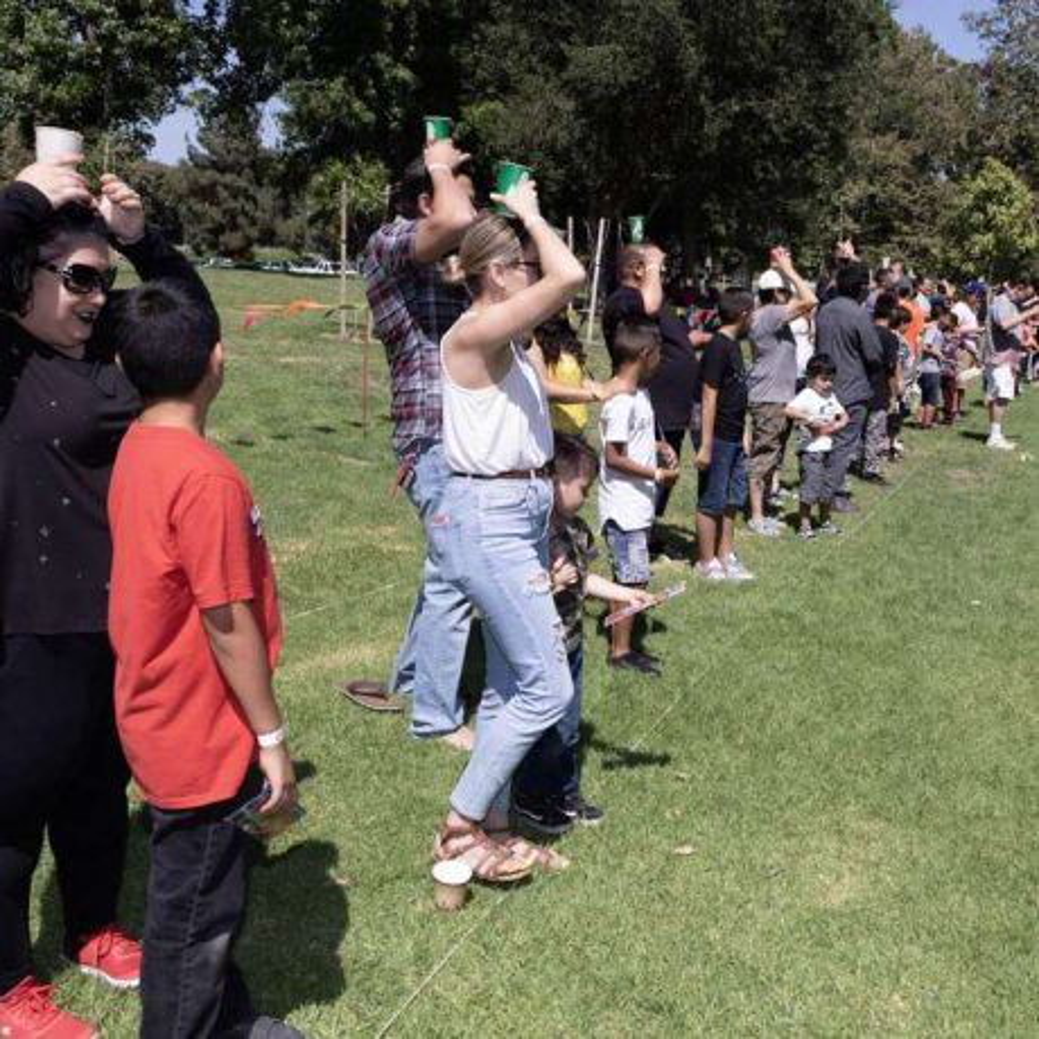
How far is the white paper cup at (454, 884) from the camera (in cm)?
339.5
